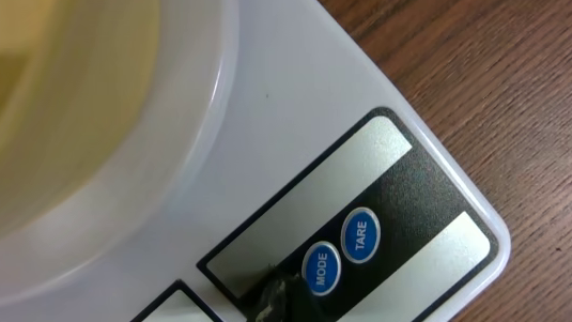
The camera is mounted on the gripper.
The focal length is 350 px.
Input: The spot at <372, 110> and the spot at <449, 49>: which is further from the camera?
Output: the spot at <449, 49>
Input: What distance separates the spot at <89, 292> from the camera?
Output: around 3.7 inches
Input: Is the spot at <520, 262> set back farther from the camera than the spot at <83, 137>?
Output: yes
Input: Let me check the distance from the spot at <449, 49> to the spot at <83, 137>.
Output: around 4.4 inches
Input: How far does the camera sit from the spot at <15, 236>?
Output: around 3.2 inches
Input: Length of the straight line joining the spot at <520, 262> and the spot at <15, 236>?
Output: around 5.7 inches
